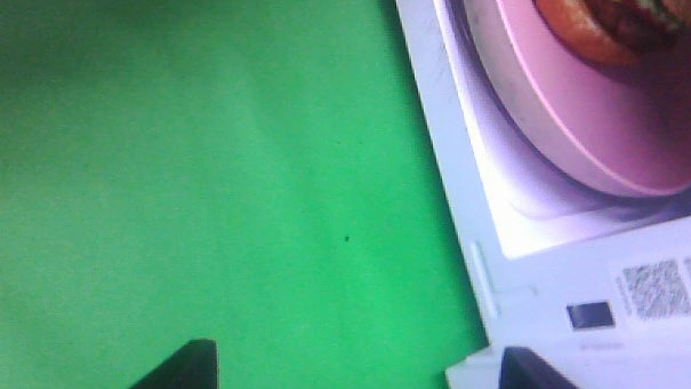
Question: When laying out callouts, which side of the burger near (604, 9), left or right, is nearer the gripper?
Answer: left

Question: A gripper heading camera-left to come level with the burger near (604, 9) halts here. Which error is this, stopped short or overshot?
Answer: overshot

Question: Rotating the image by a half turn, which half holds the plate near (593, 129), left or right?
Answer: left

